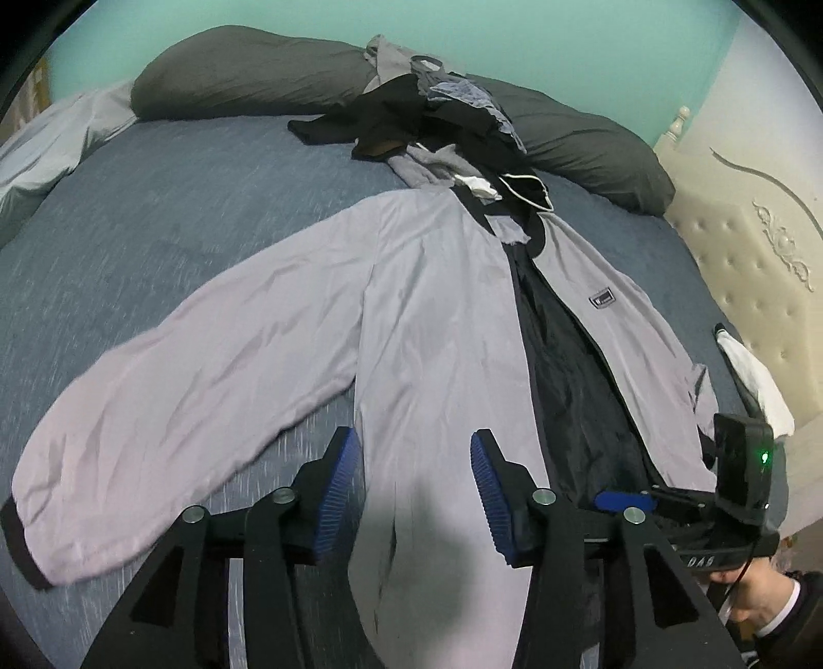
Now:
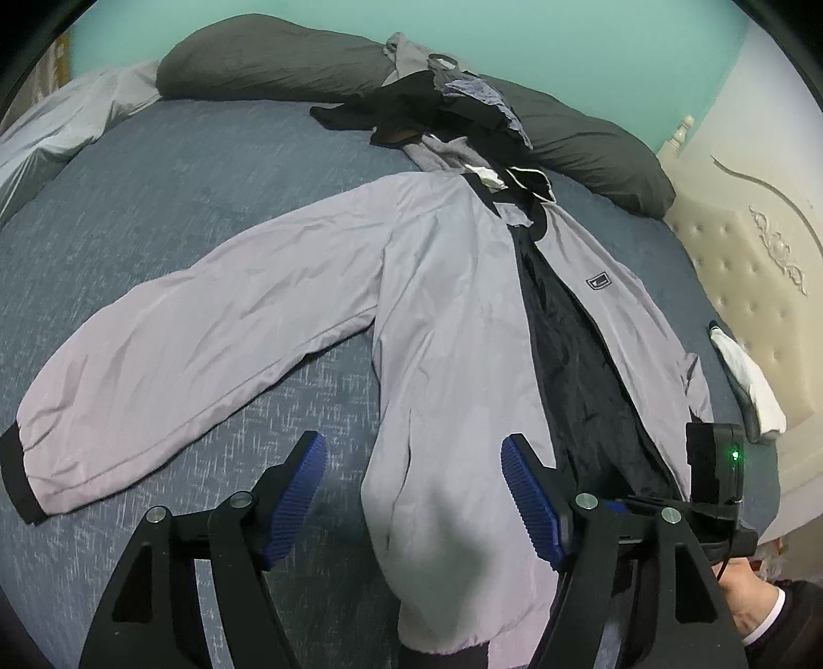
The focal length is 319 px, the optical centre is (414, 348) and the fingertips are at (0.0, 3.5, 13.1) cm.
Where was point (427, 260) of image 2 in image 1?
[413, 299]
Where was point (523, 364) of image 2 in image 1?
[522, 410]
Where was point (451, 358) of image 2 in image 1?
[442, 420]
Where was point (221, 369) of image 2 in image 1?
[197, 445]
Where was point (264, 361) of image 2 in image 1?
[239, 435]
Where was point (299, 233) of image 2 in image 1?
[270, 277]
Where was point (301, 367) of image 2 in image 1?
[278, 439]
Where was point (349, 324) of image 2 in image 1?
[327, 389]
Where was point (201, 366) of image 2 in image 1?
[176, 442]
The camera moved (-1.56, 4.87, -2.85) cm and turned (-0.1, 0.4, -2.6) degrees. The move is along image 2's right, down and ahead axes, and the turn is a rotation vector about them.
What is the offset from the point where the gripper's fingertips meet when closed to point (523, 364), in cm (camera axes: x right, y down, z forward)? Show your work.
Same point in image 1: (522, 410)
Lens distortion: small
With the camera's turn undone = (522, 410) rotated by (0.1, -0.4, 2.6) degrees = (517, 414)
Disparity in y = 414 - 364 = 50 px
Pixels from centre = 414 - 348 = 66 px
Depth = (focal length * move down - pixels from centre * move ahead) / disparity = (319 * 4.87 - 66 * (-2.85)) / 50 = (1553.53 - (-188.1)) / 50 = 1741.63 / 50 = 34.8 cm
Right of the camera ~ 12.5 cm
Down from the camera ~ 1.7 cm
Offset = (right, down, depth) - fingertips = (12.5, 1.7, 34.8) - (0.0, 3.5, 13.1) = (12.5, -1.8, 21.7) cm
Between the fingers? no
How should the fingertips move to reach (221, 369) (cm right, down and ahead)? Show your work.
Same point in image 1: (197, 445)
Lens distortion: too large to triangulate
Depth ~ 21.5 cm
Right of the camera ~ -15.0 cm
Down from the camera ~ 1.6 cm
Offset = (right, down, depth) - fingertips = (-15.0, 1.6, 21.5) - (0.0, 3.5, 13.1) = (-15.0, -1.9, 8.4) cm
Between the fingers? no
